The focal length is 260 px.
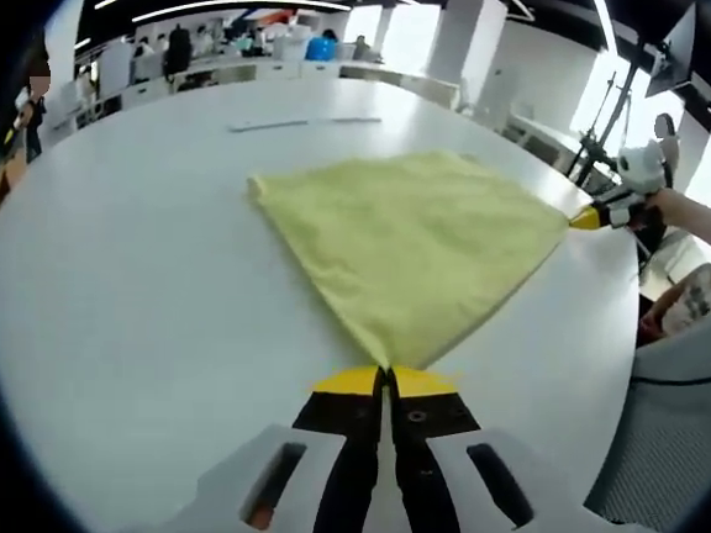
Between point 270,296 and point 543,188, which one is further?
point 543,188

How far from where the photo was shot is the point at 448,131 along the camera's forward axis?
0.50 metres

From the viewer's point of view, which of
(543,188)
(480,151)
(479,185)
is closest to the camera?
(479,185)

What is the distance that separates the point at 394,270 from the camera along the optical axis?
0.17 m

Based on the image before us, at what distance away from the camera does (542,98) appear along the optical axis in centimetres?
294.4

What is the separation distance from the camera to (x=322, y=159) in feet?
0.96

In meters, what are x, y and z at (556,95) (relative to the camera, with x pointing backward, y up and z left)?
(-2.719, 2.907, -3.317)

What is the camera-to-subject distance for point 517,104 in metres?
1.89

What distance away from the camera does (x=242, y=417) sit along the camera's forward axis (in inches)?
4.09

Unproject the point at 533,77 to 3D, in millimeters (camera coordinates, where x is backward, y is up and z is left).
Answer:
(-2877, 3352, -3046)

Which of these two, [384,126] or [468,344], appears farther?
[384,126]

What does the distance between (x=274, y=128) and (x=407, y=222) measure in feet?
0.94

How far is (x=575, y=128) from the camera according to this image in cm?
270.0

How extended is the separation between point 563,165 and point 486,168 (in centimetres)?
254.2

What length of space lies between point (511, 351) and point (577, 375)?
0.07 metres

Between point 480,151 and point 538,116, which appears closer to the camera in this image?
point 480,151

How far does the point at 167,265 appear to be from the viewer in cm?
15.5

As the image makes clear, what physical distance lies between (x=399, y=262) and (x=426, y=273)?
21 millimetres

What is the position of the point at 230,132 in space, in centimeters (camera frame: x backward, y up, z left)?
(-33.4, 20.2, 20.0)

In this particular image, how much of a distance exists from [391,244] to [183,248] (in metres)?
0.16

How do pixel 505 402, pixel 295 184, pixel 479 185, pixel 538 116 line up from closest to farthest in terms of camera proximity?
pixel 505 402 → pixel 295 184 → pixel 479 185 → pixel 538 116

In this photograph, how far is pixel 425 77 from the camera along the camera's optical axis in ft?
8.02

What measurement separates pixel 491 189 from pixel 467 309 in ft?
0.72
